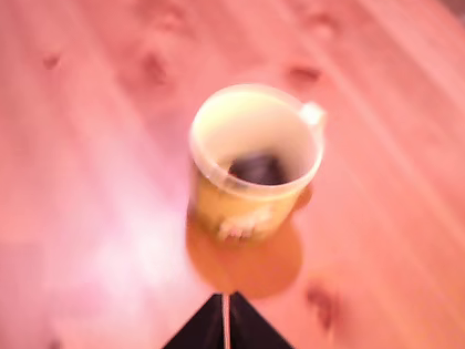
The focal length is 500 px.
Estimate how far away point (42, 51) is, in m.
0.425
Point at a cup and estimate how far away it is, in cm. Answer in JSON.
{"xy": [256, 163], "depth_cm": 33.9}
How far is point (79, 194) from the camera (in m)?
0.356
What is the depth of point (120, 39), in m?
0.444
